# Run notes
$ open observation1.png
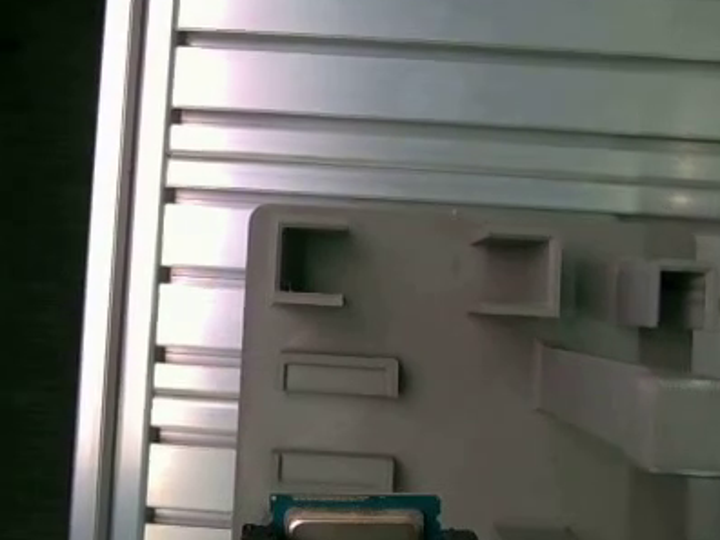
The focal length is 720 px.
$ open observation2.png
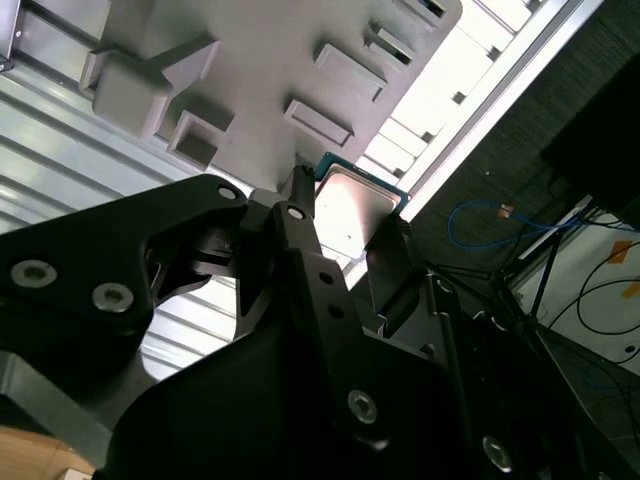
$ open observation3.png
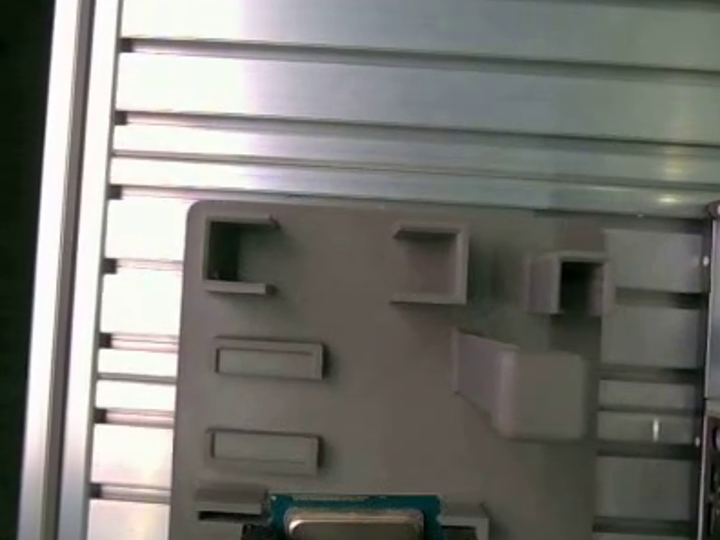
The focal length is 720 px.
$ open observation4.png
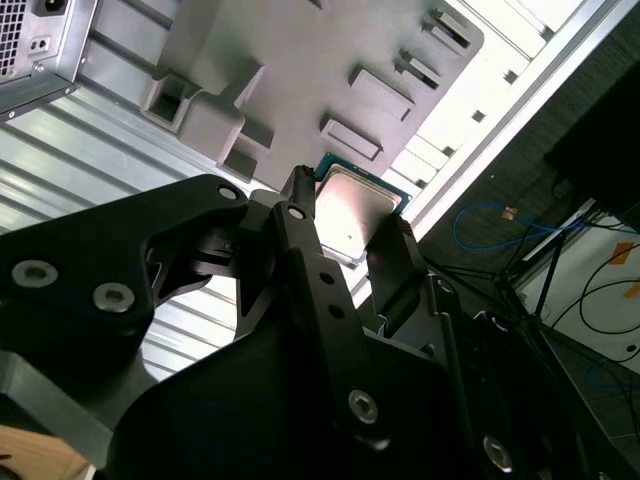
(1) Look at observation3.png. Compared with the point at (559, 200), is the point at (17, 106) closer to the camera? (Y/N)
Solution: N.
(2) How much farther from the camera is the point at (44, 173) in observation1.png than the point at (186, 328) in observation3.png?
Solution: 824 mm.
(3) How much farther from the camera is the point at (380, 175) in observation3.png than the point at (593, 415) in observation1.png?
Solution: 114 mm.
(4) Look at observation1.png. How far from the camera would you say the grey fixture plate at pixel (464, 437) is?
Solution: 350 mm.
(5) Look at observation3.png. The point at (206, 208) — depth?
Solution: 342 mm.
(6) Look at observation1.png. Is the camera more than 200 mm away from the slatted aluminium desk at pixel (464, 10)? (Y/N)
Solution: Y.
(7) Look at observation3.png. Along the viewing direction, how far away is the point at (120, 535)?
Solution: 372 mm.
